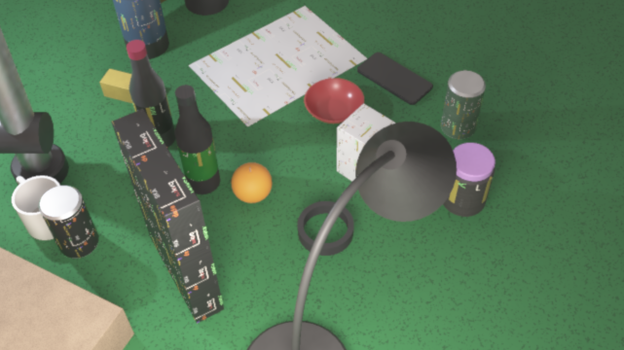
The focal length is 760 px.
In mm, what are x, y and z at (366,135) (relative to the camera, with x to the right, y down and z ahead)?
(91, -66, 1260)

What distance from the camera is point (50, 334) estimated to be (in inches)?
42.90

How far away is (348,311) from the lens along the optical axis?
3.930 ft

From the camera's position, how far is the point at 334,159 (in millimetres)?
1385

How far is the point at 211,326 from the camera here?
1187mm

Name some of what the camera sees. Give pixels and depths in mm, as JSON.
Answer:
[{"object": "can", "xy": [462, 104], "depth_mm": 1331}, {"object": "bottle", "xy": [149, 91], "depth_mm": 1291}]

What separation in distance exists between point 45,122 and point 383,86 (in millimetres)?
629

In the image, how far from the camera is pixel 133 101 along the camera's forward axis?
1315 millimetres

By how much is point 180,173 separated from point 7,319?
1.178 feet

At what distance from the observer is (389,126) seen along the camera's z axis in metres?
1.071

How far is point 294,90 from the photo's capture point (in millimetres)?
1492

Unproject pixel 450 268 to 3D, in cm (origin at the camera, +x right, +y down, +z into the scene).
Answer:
(22.8, 15.5, 124.2)

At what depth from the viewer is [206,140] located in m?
1.241
